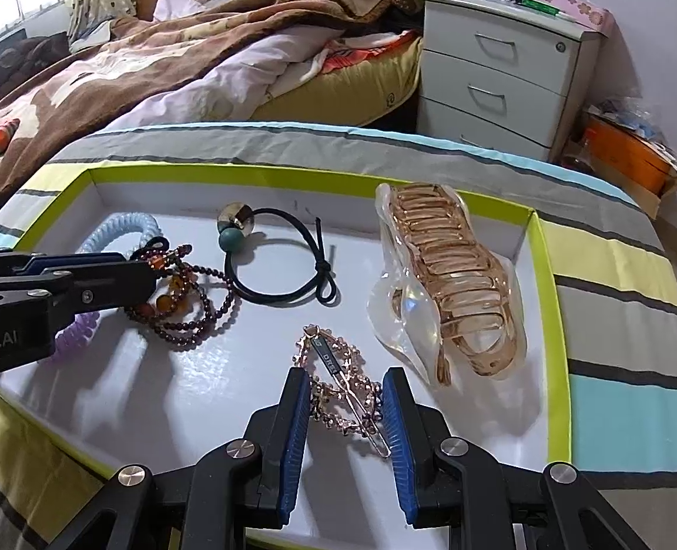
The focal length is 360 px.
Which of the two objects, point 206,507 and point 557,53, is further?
point 557,53

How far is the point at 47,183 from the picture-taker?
0.860 feet

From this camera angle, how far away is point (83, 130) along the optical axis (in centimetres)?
44.4

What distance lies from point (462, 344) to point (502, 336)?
0.013 meters

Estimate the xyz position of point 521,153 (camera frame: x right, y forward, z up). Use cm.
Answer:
(44.7, 77.2, 30.3)

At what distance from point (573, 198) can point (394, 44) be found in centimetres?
79.8

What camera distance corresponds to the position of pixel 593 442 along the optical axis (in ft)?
0.359

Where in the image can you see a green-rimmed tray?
(552, 271)

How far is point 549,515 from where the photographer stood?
0.171 ft

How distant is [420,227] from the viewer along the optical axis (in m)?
0.120

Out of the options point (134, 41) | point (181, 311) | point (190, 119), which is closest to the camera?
point (181, 311)

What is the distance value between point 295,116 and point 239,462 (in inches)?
29.10

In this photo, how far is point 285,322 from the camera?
152mm

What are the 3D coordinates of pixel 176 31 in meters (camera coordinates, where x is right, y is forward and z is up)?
(-0.565, 0.961, 0.856)

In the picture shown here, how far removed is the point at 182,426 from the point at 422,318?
0.098 m

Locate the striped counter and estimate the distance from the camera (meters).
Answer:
[634,306], 0.150 meters

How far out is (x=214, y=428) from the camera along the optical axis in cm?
12.1

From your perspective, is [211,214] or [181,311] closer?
[181,311]

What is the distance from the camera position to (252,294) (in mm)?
157
